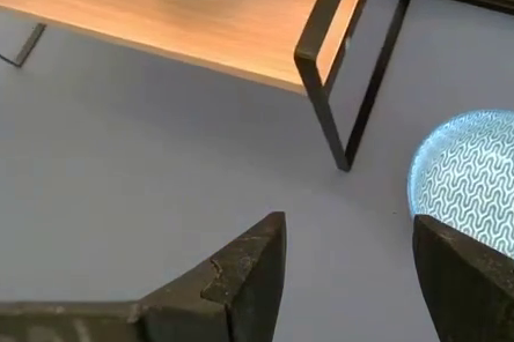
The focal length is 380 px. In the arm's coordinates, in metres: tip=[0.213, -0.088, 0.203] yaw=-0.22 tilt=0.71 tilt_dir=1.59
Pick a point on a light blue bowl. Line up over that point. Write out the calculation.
Light blue bowl: at (500, 188)
Spot straight below the gripper: (378, 269)
Gap right in the picture ≈ 0.095 m
Gap up in the picture ≈ 0.055 m
Picture right, in the arm's axes = (cos(yaw), sin(yaw)) = (cos(-0.22), sin(-0.22)) = (0.976, -0.218)
Picture up, in the arm's axes = (-sin(yaw), cos(yaw)) = (0.218, 0.976)
Move = gap right × picture right + gap up × picture up = 0.095 × (0.976, -0.218) + 0.055 × (0.218, 0.976) = (0.105, 0.033) m
Target = tip + move = (0.213, -0.088) + (0.105, 0.033) = (0.318, -0.055) m
Distance to move = √(0.105² + 0.033²) = 0.110 m
Lined up to begin with (within 0.02 m)? 0.110 ≥ 0.02, so no
